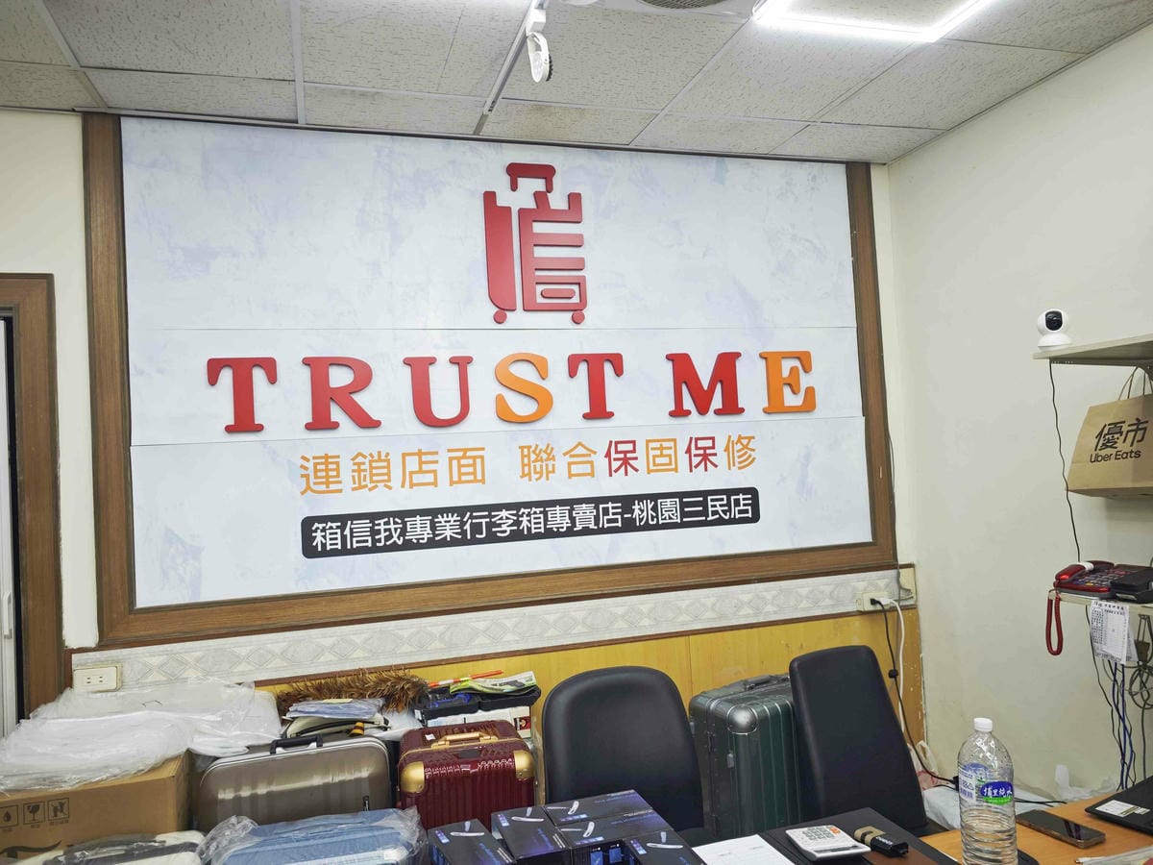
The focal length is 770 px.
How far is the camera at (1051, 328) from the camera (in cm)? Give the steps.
Endpoints: (1053, 308), (1053, 348)
True size ≈ 11.2 cm
Size in the image = 348 − 308 = 40 px
Depth = focal length × true size ÷ size in the image = 770 × 11.2 ÷ 40 = 215.6 cm
